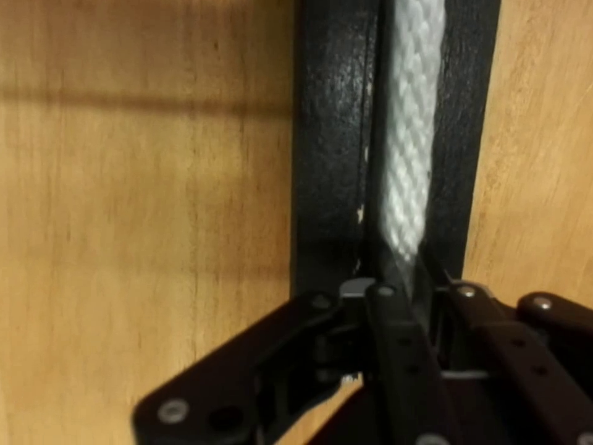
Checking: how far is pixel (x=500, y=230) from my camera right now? Pixel (x=500, y=230) is at a depth of 24.1 centimeters.
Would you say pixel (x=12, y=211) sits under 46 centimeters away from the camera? yep
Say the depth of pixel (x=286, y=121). Pixel (x=286, y=121) is at a depth of 20.4 centimeters.
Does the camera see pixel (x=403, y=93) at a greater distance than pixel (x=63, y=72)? nope
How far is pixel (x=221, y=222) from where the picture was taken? The picture puts pixel (x=221, y=222) at a depth of 21.4 centimeters.
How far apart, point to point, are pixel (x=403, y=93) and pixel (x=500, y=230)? As the crow flies, pixel (x=403, y=93) to pixel (x=500, y=230) is 13.1 centimeters.
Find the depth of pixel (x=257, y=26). The estimated depth of pixel (x=257, y=26) from the camera is 19.1 centimeters.
